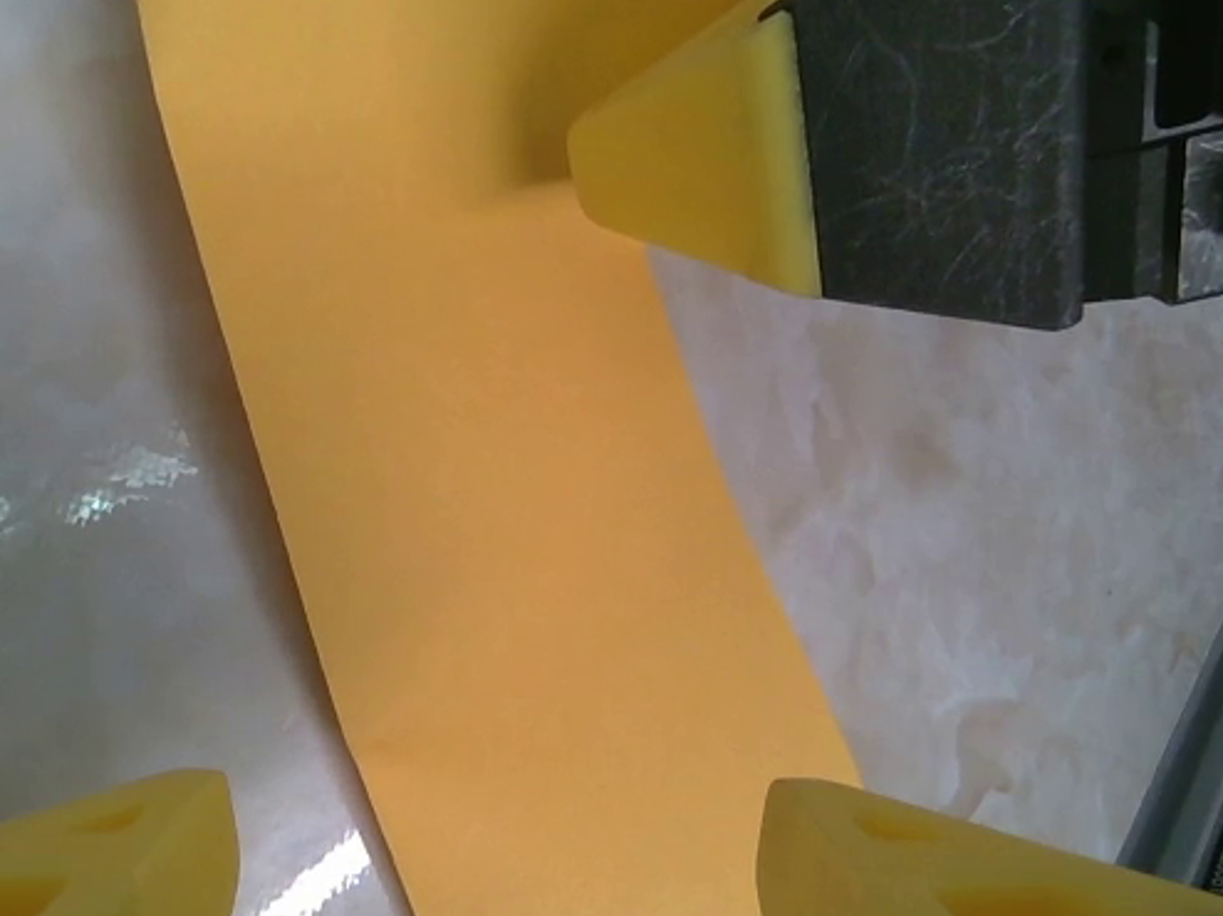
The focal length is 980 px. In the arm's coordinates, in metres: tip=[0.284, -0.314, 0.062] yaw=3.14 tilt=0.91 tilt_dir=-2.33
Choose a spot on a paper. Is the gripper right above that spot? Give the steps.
Paper: pixel (575, 691)
Spot straight below the gripper: (269, 768)
Offset right in the image ≈ 0.053 m
Offset up in the image ≈ 0.008 m
Image right, in the arm's axes = (cos(yaw), sin(yaw)) = (cos(3.14), sin(3.14)) = (-1.000, 0.002)
Image up, in the arm's axes = (-sin(yaw), cos(yaw)) = (-0.002, -1.000)
Move = offset right * image right + offset up * image up = 0.053 * (-1.000, 0.002) + 0.008 * (-0.002, -1.000) = (-0.053, -0.008) m
Target = tip + move = (0.284, -0.314) + (-0.053, -0.008) = (0.231, -0.322) m
Length of the move = sqrt((-0.053)^2 + (-0.008)^2) = 0.054 m
Lined up (within 0.02 m)? 0.054 >= 0.02, so no
